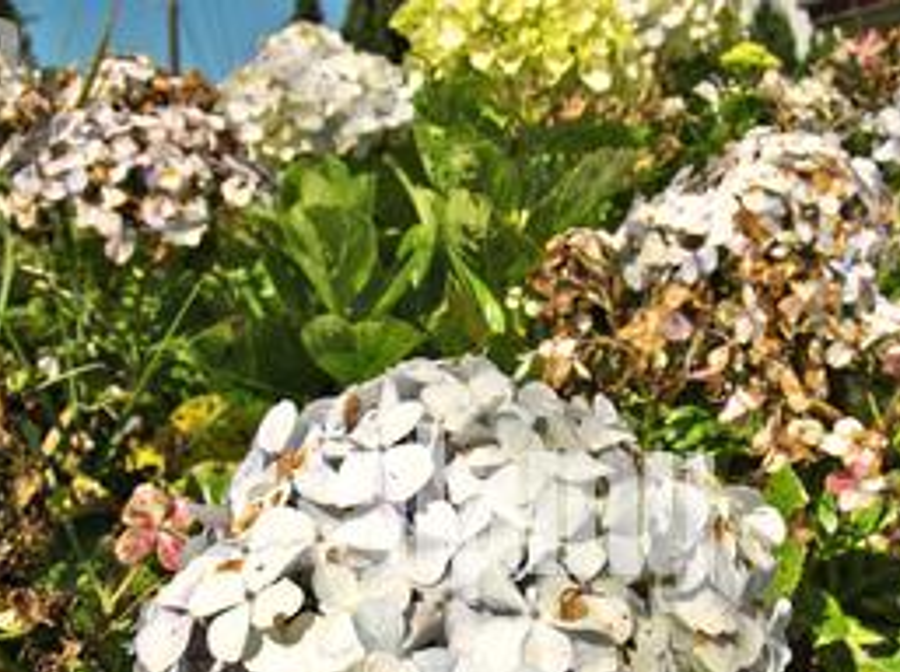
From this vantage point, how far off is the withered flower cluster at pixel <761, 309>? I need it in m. about 0.814 metres
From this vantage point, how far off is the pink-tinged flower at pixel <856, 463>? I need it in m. about 0.795 metres
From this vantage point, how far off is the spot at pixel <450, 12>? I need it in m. about 1.113 metres
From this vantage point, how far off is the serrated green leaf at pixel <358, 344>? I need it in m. about 0.877 metres
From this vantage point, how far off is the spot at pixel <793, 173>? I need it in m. about 0.837 metres
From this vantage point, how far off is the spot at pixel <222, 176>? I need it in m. about 1.029 metres
